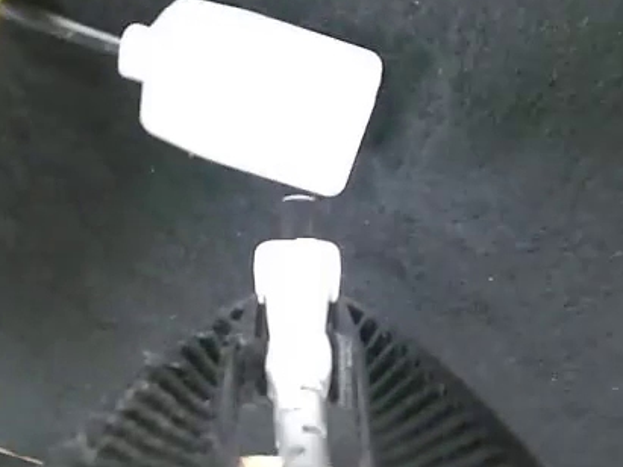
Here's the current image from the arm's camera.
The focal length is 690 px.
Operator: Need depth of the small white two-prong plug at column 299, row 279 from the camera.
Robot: 0.123 metres, roughly.
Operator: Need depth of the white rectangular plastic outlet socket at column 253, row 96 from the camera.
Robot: 0.148 metres, roughly.
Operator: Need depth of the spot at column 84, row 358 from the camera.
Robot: 0.231 metres, roughly.
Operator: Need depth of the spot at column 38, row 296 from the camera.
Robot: 0.216 metres, roughly.
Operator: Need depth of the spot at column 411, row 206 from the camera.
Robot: 0.180 metres, roughly.
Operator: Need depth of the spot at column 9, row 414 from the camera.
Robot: 0.254 metres, roughly.
